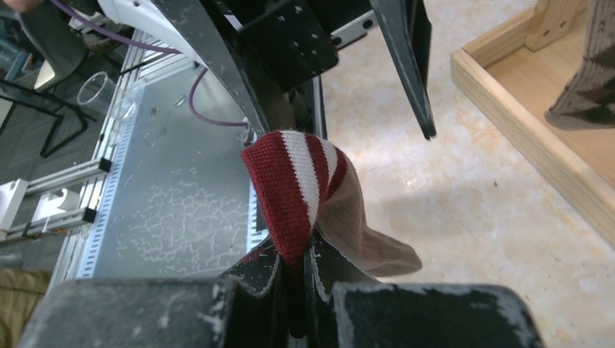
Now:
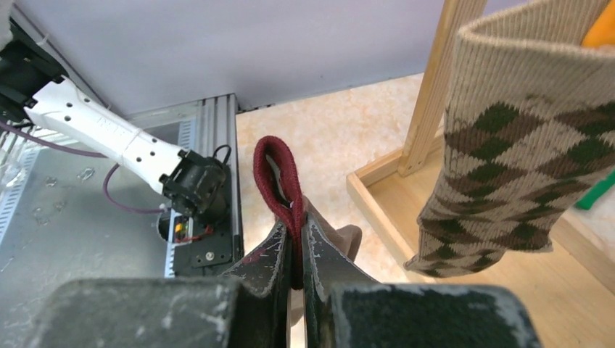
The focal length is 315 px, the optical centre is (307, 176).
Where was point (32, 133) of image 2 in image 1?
[140, 73]
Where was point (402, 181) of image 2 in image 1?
[533, 57]
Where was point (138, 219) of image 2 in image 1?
[225, 133]
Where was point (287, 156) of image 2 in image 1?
moved
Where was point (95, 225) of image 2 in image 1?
[189, 144]
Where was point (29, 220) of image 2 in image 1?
[140, 144]
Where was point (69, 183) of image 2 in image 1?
[167, 110]
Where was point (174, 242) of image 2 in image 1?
hidden
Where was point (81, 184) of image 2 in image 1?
[177, 109]
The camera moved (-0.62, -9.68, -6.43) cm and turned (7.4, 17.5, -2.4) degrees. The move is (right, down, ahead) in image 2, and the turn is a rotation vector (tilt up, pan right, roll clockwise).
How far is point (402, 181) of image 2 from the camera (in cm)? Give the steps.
Same point in image 1: (533, 57)
Lens distortion: small
Corrected for the turn = (533, 57) rotated by (-7.4, -17.5, 2.4) degrees = (408, 121)
Disparity in y = 121 - 181 = -60 px
Pixels from centre = 121 - 176 = -55 px
Depth = (focal length · move down - pixels from centre · move ahead) / disparity = (315 · (-9.68) - (-55) · (-6.43)) / (-60) = (-3049.2 - 353.65) / (-60) = -3402.85 / (-60) = 56.7 cm
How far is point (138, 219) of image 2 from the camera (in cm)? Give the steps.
Same point in image 1: (225, 133)
Lens distortion: small
Corrected for the turn = (225, 133) rotated by (-7.4, -17.5, 2.4) degrees = (112, 165)
Disparity in y = 165 - 219 = -54 px
Pixels from centre = 165 - 176 = -11 px
Depth = (focal length · move down - pixels from centre · move ahead) / disparity = (315 · (-9.68) - (-11) · (-6.43)) / (-54) = (-3049.2 - 70.73) / (-54) = -3119.93 / (-54) = 57.8 cm
